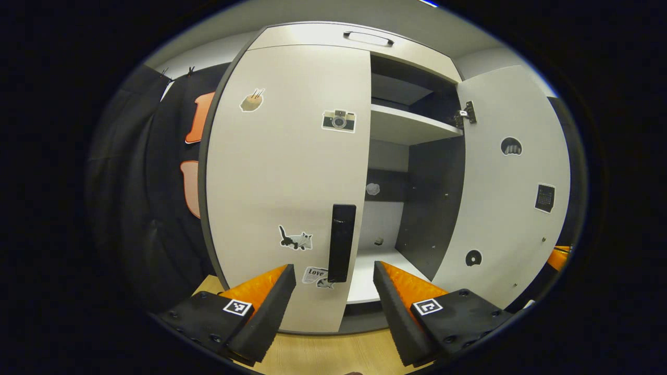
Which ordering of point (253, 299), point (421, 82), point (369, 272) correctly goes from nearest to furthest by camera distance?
point (253, 299) → point (421, 82) → point (369, 272)

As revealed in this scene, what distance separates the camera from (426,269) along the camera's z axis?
1.261ft

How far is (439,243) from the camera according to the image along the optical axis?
35.6cm

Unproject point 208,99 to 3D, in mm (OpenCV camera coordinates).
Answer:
(-621, -506, 530)

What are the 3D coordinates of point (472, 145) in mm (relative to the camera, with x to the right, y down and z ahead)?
(297, -108, 252)

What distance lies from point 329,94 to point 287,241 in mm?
265

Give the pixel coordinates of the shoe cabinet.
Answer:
(365, 39)

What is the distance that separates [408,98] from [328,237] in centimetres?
53.9

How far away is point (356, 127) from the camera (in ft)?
0.734

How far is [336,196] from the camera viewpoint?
0.775ft

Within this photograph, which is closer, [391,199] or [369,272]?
[369,272]

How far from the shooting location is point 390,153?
579 mm

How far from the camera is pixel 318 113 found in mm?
217

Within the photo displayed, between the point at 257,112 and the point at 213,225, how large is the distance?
8.65 inches

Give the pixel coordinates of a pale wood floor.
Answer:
(333,354)

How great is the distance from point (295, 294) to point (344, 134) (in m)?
0.342

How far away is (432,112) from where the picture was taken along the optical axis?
1.285 ft

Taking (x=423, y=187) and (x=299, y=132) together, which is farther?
(x=423, y=187)

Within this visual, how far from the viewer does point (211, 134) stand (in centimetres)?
20.3
